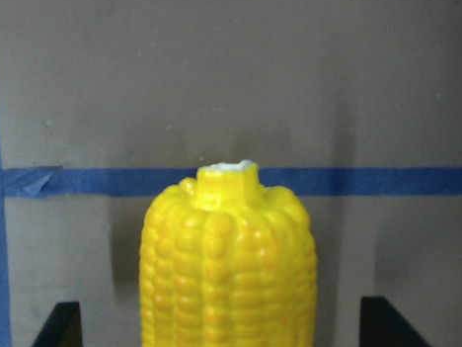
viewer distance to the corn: 4.6 inches
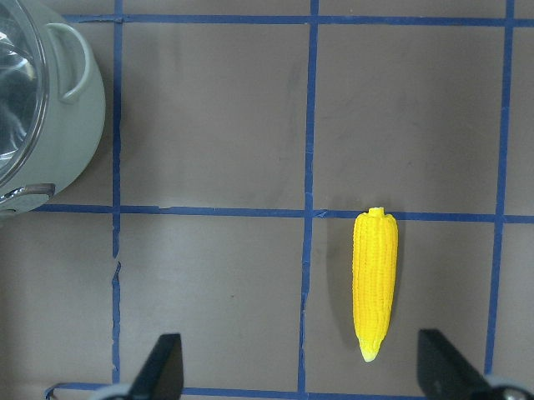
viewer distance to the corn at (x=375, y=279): 17.5 inches
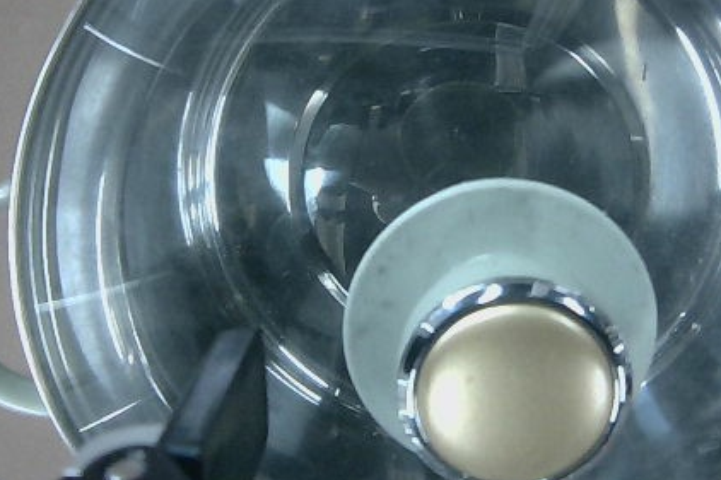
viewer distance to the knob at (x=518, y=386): 5.7 inches
